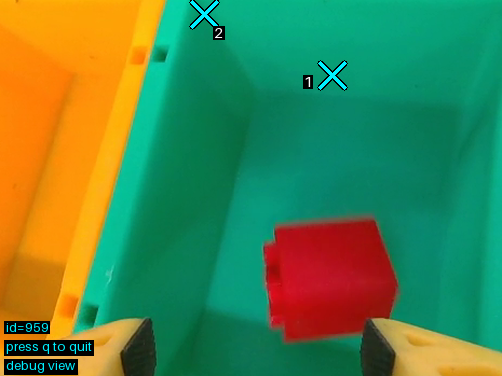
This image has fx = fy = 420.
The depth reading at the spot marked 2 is 6.1 in.
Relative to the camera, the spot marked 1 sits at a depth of 7.1 in.
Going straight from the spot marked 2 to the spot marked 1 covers 2.3 in.
